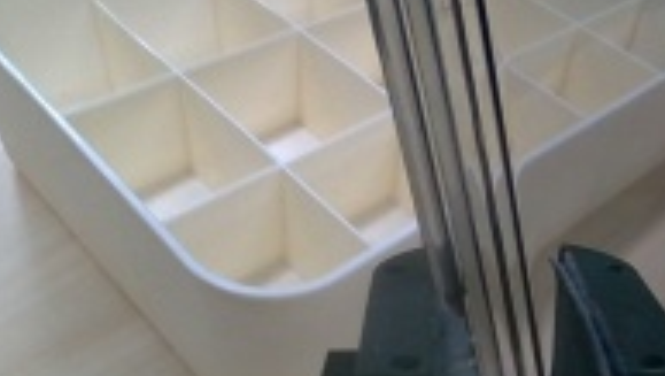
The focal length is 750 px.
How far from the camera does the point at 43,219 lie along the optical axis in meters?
0.30

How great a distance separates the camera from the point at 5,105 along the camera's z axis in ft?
0.91

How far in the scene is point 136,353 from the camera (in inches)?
10.30

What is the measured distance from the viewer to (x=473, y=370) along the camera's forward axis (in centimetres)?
8.6

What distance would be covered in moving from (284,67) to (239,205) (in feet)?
0.30

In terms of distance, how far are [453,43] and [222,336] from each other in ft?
0.49

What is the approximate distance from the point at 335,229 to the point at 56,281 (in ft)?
0.35

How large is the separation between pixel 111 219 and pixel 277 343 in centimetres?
6.6

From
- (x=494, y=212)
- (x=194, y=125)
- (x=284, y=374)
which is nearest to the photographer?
(x=494, y=212)

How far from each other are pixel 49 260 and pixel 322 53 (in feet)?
0.43

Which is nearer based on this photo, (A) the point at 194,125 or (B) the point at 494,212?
(B) the point at 494,212

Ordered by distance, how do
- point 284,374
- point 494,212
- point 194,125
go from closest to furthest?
1. point 494,212
2. point 284,374
3. point 194,125

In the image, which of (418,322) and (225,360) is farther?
(225,360)

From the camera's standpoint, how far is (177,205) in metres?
0.31

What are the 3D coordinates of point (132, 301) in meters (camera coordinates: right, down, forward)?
(-0.069, 0.041, 0.271)

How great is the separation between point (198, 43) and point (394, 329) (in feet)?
1.00

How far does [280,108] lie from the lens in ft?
1.11

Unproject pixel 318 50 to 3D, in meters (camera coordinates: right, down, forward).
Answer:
(-0.004, -0.056, 0.317)

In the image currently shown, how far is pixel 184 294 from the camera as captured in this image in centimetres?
21.0

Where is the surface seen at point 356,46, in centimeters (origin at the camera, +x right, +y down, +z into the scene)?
(1.2, -6.3, 34.8)

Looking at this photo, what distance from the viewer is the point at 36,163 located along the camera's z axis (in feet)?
0.95

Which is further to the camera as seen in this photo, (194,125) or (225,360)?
(194,125)

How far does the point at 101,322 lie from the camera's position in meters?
0.27
